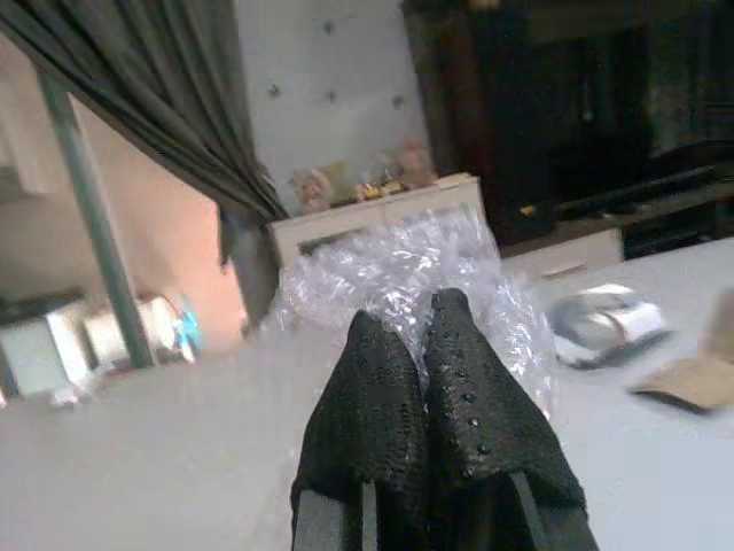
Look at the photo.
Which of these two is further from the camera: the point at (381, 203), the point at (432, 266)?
the point at (381, 203)
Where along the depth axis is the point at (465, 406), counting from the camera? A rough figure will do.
around 6 centimetres
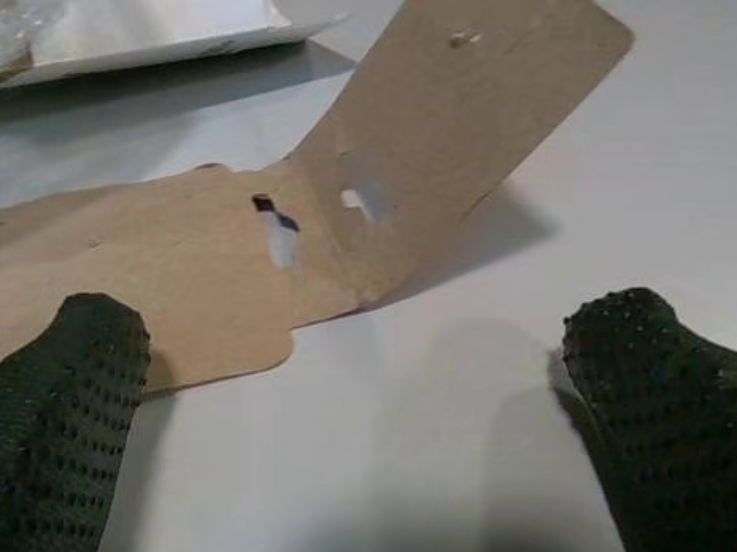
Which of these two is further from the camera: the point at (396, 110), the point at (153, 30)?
the point at (153, 30)
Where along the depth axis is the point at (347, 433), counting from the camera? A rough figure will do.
around 10 centimetres
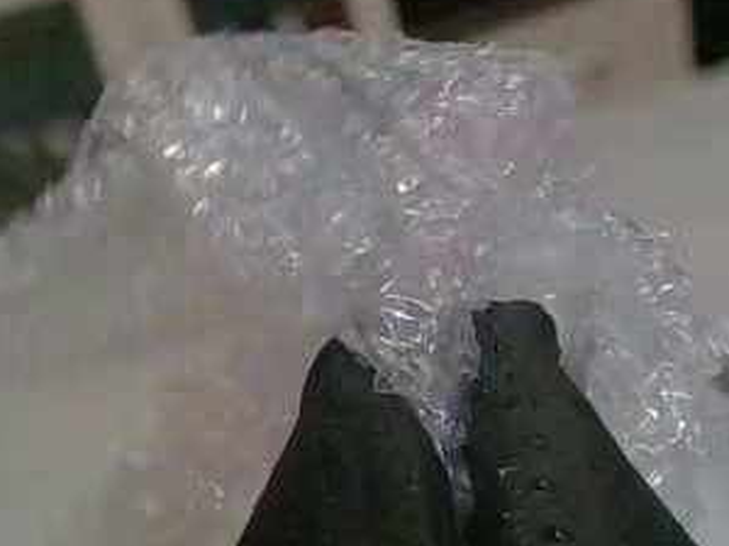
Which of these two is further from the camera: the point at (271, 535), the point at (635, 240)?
the point at (635, 240)
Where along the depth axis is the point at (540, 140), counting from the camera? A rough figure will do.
around 12 centimetres
